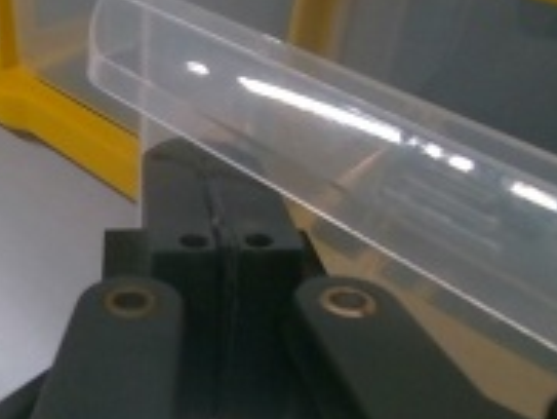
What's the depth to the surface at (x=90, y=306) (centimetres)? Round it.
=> The depth is 7 centimetres.
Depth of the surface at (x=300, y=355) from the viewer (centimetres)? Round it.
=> 7 centimetres or so.
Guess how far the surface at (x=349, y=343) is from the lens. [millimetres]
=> It's about 68 millimetres away.
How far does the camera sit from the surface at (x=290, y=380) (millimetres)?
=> Close to 83 millimetres.
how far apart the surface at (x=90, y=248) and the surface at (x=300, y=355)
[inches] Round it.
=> Close to 6 inches.
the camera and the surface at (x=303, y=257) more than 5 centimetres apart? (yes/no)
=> yes
